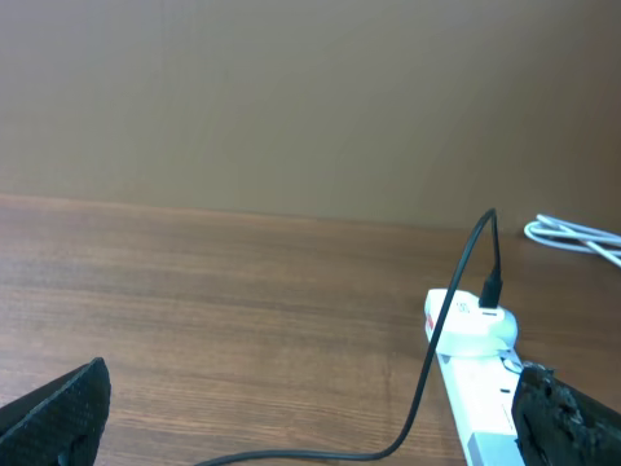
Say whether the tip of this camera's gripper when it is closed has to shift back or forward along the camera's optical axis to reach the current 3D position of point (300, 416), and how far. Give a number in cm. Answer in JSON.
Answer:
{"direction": "forward", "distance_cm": 21.7}

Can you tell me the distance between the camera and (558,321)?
17.41 inches

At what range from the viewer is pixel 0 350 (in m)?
0.350

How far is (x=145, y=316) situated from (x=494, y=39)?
529 mm

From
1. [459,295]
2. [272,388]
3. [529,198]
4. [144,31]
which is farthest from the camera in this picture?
[529,198]

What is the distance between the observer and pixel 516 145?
59.1 centimetres

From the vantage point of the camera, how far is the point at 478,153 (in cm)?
59.7

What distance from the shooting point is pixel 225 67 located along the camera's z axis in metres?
0.559

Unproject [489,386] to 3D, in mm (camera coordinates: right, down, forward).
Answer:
(136, 117, 317)

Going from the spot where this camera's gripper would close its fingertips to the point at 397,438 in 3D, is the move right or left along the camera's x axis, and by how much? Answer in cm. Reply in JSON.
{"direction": "right", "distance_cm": 6.3}

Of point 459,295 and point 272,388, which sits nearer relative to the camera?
point 272,388

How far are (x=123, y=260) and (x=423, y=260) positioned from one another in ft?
1.214

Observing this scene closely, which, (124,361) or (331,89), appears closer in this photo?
(124,361)

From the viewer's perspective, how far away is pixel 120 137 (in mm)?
606

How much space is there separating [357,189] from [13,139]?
1.678 feet

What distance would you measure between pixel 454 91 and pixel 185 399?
19.40 inches

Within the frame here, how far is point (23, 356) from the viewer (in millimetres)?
346

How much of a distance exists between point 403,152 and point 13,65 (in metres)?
0.549

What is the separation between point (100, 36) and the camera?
1.796 feet

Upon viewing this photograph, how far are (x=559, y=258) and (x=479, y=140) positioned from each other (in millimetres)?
199

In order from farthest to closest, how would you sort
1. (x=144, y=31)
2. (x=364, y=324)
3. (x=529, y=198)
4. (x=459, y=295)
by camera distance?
(x=529, y=198) > (x=144, y=31) > (x=364, y=324) > (x=459, y=295)

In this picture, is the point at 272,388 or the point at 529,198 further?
the point at 529,198

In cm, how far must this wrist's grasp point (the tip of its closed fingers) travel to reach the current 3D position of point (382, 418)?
25.0

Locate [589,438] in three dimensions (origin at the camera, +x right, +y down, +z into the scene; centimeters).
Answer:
(4.7, 3.5, 7.0)

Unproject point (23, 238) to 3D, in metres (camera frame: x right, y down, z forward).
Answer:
(-0.360, 0.007, 0.525)

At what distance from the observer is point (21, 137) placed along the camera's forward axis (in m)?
0.610

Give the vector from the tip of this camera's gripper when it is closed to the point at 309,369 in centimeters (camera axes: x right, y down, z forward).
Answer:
(-0.1, 8.1, 26.1)
